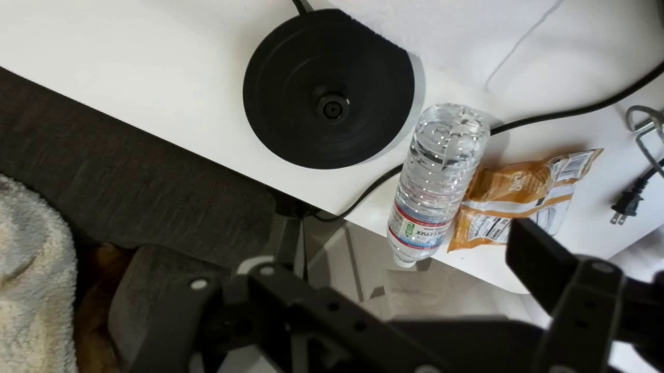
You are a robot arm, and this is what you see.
Input: If the snack bag seen at (x=524, y=190) were pushed a little toward the right edge of the frame, would it get farther from the centre?
A) no B) yes
Output: B) yes
Input: Would shoving the snack bag seen at (x=524, y=190) rightward bring it closer to the middle of the picture?
A) no B) yes
Output: A) no
